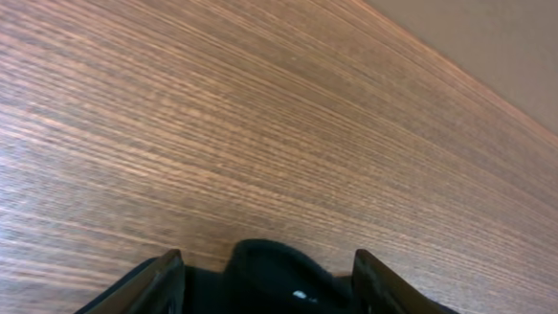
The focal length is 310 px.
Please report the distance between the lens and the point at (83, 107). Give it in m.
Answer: 0.123 m
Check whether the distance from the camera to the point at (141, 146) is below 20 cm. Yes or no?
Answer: Yes
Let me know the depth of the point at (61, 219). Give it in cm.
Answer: 10.7 cm
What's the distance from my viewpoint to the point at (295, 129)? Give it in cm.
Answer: 17.0 cm
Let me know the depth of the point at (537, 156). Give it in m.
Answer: 0.298 m
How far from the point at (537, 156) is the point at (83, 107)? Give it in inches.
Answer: 14.5 in
